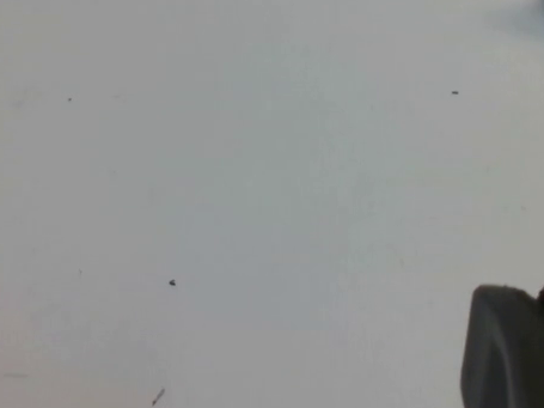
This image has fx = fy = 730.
Q: The spot at [533, 32] is how far from the camera, in centimetres?
A: 40.2 centimeters
Q: Could you check which is nearer to the camera, the spot at [189, 174] or the spot at [536, 236]?
A: the spot at [536, 236]
Q: Which would the camera see as farther away: the spot at [74, 108] or the spot at [373, 322]?
A: the spot at [74, 108]
